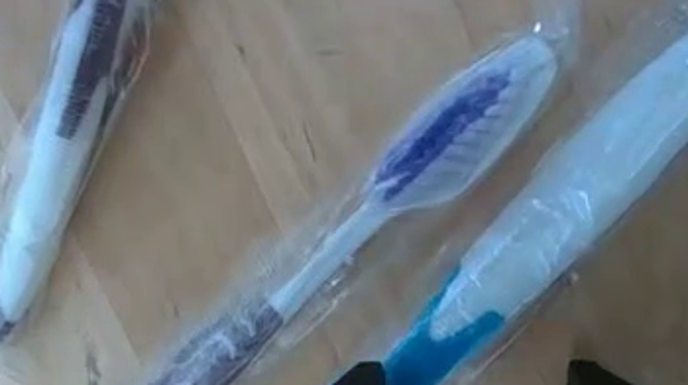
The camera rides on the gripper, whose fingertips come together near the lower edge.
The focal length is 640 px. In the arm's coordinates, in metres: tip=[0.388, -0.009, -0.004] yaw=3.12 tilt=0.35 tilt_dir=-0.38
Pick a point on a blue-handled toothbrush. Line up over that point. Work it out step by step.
Blue-handled toothbrush: at (604, 177)
Going straight down, the gripper lands at: (471, 382)
Error right in the picture ≈ 0.020 m
Error up in the picture ≈ 0.035 m
Picture right, in the arm's axes = (cos(yaw), sin(yaw)) = (cos(3.12), sin(3.12)) = (-1.000, 0.022)
Picture up, in the arm's axes = (-sin(yaw), cos(yaw)) = (-0.022, -1.000)
Move = error right × picture right + error up × picture up = 0.020 × (-1.000, 0.022) + 0.035 × (-0.022, -1.000) = (-0.021, -0.035) m
Goal = tip + move = (0.388, -0.009) + (-0.021, -0.035) = (0.367, -0.044) m
Length of the move = √((-0.021)² + (-0.035)²) = 0.041 m
Lined up to begin with (within 0.02 m)? 0.041 ≥ 0.02, so no
